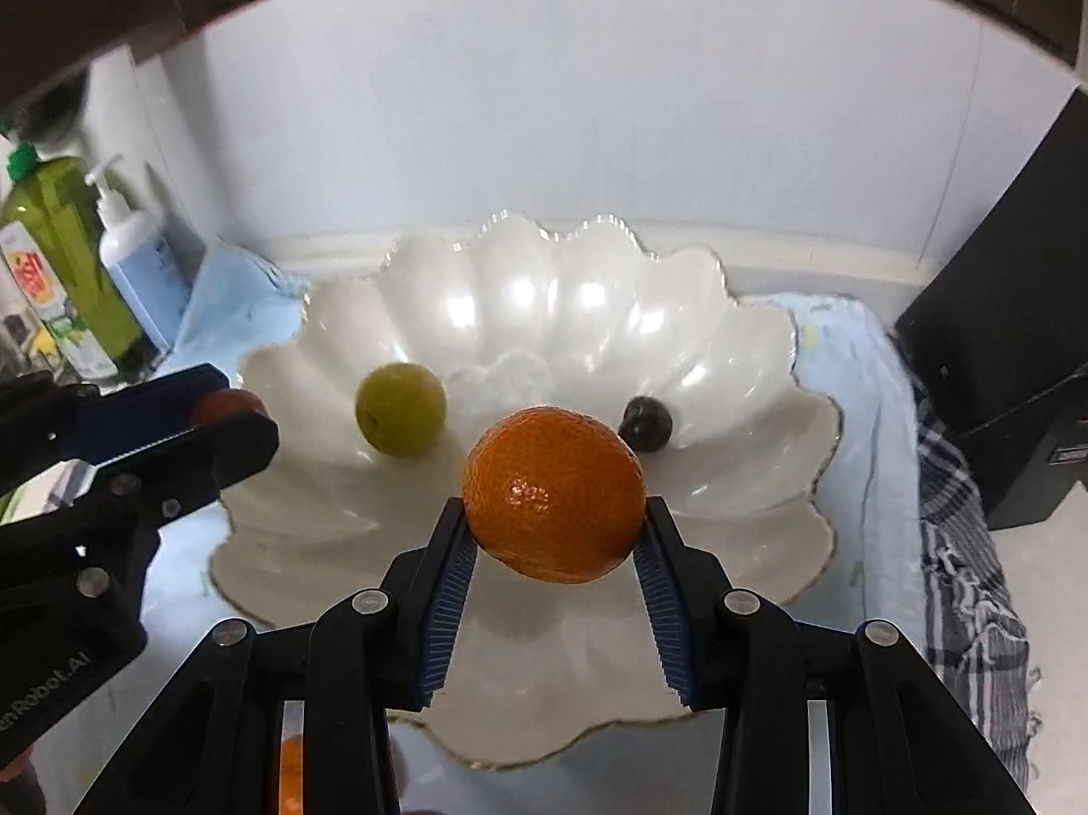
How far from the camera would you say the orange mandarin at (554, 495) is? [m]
0.099 metres.

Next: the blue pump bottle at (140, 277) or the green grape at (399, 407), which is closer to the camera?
The green grape.

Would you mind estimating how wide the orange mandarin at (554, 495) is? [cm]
4.3 centimetres.

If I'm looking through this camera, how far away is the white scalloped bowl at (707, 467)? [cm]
22.4 centimetres.

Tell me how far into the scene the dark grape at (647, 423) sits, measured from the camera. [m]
0.235 metres.

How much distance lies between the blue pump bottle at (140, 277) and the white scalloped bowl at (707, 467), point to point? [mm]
430 millimetres.

